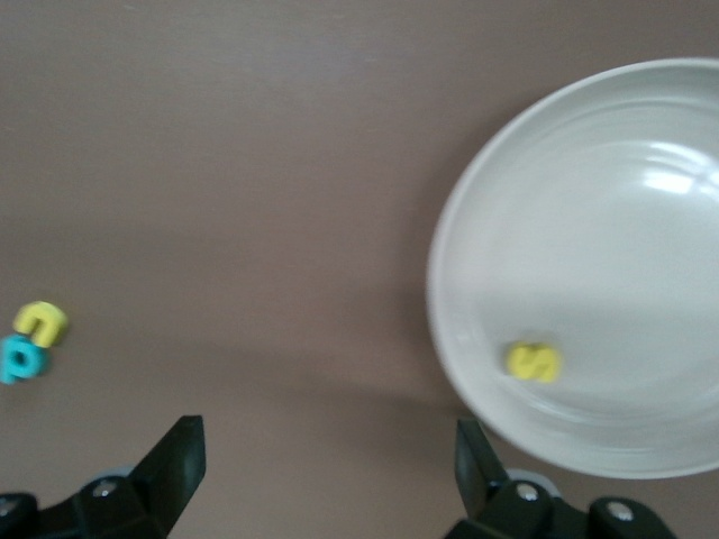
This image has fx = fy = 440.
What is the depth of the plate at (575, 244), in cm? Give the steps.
True span ~ 18.9 cm
Opposite edges: (573, 84), (573, 469)
Span in the image = 469 - 84 = 385 px
Depth = focal length * true span / span in the image = 440 * 18.9 / 385 = 21.6 cm
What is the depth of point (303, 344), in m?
0.254
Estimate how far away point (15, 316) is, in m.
0.277
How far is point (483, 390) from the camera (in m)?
0.227
